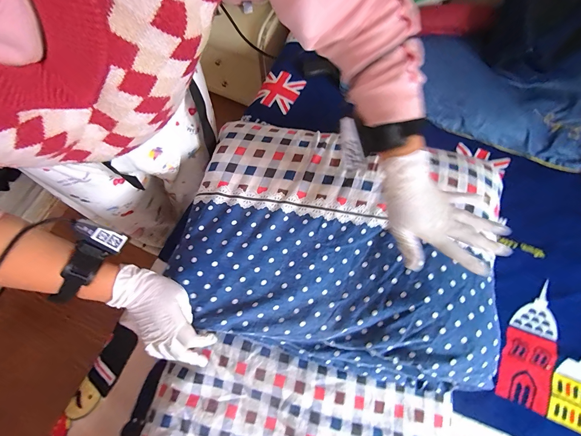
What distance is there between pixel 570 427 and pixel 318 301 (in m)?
0.588

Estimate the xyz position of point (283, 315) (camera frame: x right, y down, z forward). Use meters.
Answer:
(-0.011, 0.158, 0.460)

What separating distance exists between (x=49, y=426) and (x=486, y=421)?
1431 mm

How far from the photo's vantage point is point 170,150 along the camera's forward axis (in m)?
0.524

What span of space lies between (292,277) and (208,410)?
11.13 inches

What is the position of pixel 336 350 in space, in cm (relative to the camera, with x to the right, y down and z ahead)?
(7.6, 21.8, 46.9)

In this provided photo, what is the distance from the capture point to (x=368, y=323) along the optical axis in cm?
45.4

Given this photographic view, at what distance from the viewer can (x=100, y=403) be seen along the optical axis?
0.588 meters

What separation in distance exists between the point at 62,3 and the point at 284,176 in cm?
37.0

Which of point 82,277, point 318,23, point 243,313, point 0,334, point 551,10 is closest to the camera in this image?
point 318,23

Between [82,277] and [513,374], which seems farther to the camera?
[513,374]

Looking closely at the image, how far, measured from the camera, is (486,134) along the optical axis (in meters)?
0.758

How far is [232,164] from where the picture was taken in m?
0.527

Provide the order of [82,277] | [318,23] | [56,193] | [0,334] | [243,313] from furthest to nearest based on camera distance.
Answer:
[0,334]
[56,193]
[243,313]
[82,277]
[318,23]

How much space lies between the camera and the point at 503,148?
761 mm

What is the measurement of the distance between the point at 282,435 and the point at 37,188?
0.890 metres

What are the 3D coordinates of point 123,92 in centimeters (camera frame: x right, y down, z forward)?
(-14.4, -10.8, 24.6)

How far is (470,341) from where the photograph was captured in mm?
430

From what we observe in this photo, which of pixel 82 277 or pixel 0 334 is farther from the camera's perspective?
pixel 0 334

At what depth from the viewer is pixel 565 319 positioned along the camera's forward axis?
635 mm

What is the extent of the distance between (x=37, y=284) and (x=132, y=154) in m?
0.229

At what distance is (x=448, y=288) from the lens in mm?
449

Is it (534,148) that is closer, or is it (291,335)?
(291,335)
